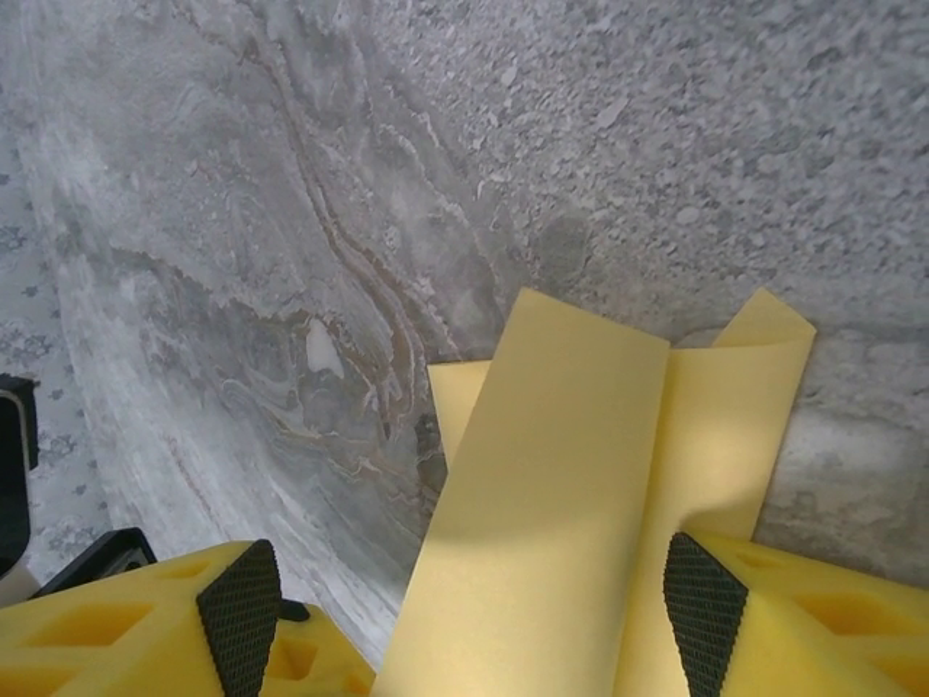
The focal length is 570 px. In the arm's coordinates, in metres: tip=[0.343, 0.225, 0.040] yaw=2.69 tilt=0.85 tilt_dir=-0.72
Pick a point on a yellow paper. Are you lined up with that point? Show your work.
Yellow paper: at (514, 606)
Spot straight below the gripper: (474, 562)
Offset right in the picture ≈ 0.006 m
Offset up in the picture ≈ -0.007 m
Picture right, in the arm's axes = (cos(yaw), sin(yaw)) = (cos(2.69), sin(2.69)) = (-0.900, 0.436)
Picture up, in the arm's axes = (-sin(yaw), cos(yaw)) = (-0.436, -0.900)
Move = offset right × picture right + offset up × picture up = 0.006 × (-0.900, 0.436) + (-0.007) × (-0.436, -0.900) = (-0.002, 0.009) m
Target = tip + move = (0.343, 0.225) + (-0.002, 0.009) = (0.341, 0.234) m
Distance to move = √((-0.002)² + 0.009²) = 0.009 m
Lined up (within 0.02 m)? 0.009 < 0.02, so yes
